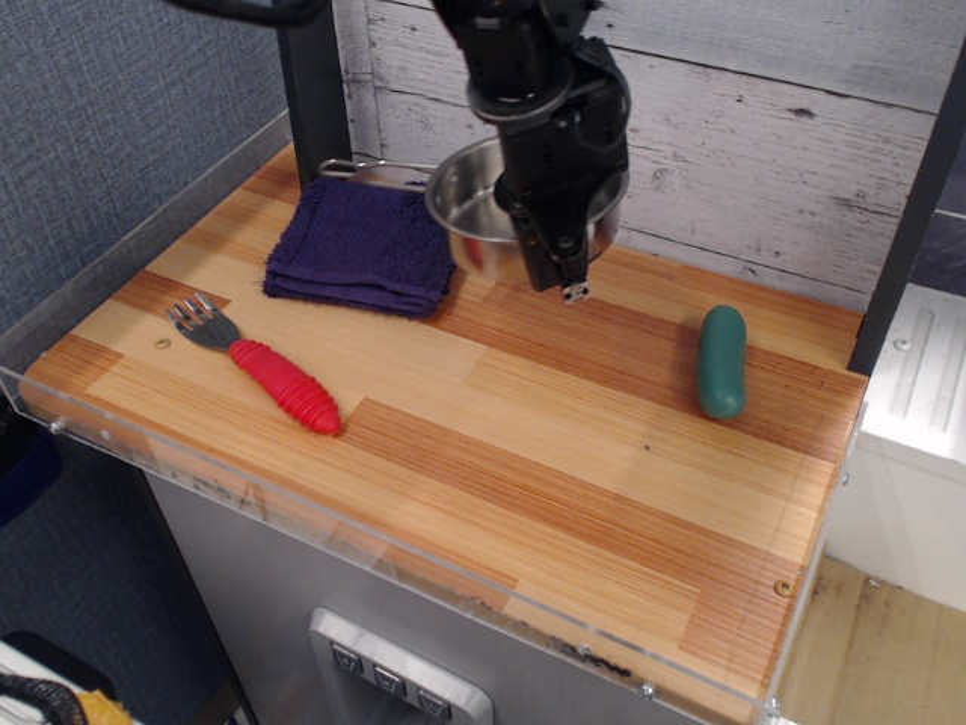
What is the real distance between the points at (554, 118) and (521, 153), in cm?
1.9
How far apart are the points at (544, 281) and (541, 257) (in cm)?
2.7
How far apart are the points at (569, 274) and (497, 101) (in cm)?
7.1
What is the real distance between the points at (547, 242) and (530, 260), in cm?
3.9
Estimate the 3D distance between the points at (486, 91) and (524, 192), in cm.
4.7
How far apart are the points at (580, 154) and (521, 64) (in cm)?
5.1
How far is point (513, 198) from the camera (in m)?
0.40
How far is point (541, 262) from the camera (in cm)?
40.6
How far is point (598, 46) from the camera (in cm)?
34.1
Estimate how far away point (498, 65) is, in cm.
32.1
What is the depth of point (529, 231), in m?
0.38
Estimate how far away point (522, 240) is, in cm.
38.0
